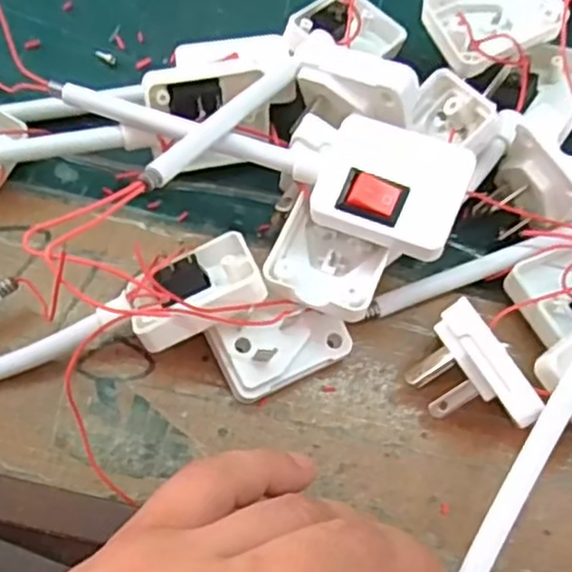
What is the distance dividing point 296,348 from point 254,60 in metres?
0.12

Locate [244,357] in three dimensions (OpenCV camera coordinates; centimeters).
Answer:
(-1.5, 2.6, 24.4)

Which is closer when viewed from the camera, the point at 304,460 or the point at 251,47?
the point at 304,460

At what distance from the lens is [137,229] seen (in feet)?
0.92

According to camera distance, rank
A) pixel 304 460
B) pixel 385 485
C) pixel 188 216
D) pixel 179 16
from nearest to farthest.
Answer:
pixel 304 460 < pixel 385 485 < pixel 188 216 < pixel 179 16

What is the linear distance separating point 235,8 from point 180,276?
14.8cm

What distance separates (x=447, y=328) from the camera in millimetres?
238

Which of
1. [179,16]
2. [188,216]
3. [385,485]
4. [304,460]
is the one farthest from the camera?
[179,16]

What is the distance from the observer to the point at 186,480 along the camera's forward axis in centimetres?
18.6

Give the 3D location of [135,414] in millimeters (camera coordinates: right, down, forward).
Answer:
(-55, 47, 248)

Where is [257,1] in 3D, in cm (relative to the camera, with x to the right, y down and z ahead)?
(-1.4, -12.6, 34.2)

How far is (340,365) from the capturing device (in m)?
0.26

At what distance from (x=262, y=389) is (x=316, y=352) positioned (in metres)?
0.03

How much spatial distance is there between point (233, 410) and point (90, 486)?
58 millimetres

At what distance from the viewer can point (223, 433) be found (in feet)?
0.81

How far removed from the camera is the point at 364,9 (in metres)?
0.33

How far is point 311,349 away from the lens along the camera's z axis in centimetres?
25.3

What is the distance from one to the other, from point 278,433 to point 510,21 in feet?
0.64

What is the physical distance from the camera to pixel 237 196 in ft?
0.97

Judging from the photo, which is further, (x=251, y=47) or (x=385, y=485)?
(x=251, y=47)

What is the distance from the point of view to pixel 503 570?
236 mm

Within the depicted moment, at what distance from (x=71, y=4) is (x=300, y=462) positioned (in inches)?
9.37
